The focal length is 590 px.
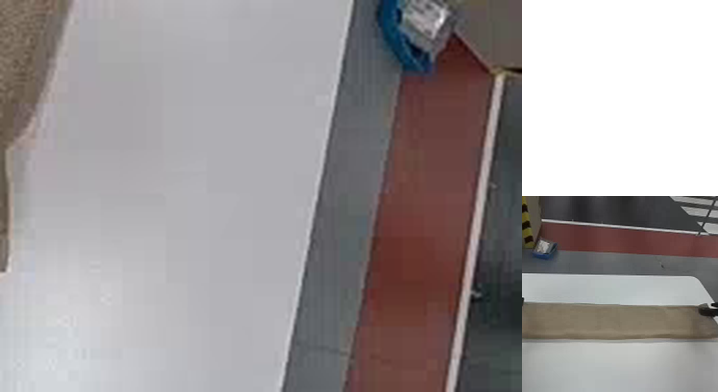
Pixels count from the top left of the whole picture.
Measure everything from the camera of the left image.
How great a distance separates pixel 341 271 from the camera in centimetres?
198.6

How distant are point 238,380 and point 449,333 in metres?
2.51

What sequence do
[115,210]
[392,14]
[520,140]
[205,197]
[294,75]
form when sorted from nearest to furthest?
1. [115,210]
2. [205,197]
3. [294,75]
4. [392,14]
5. [520,140]

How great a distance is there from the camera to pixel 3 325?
25.7cm

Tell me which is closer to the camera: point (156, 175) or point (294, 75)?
point (156, 175)

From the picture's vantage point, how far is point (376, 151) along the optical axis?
2.11 m

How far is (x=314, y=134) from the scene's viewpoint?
0.42 metres

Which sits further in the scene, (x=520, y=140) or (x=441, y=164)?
(x=520, y=140)

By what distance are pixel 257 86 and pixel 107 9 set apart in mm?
114

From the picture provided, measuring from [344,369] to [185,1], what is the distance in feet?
6.14

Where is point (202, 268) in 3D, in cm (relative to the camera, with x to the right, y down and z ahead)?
(-3.5, 4.2, 34.7)

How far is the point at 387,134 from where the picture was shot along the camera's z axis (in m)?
2.15

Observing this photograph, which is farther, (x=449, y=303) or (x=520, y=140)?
(x=520, y=140)

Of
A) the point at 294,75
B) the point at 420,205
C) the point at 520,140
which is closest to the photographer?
the point at 294,75

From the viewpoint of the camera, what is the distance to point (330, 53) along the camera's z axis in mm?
426

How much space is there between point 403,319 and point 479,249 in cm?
74.4

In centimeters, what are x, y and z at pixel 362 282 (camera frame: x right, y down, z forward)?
(33.9, 29.1, 209.4)

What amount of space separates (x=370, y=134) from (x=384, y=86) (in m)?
0.19

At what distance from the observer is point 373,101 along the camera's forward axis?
2061mm

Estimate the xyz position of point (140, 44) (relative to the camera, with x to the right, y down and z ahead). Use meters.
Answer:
(-0.064, -0.080, 0.305)

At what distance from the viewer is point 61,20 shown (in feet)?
0.89

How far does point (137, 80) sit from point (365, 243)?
1.84 metres

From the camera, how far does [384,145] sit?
213.7cm
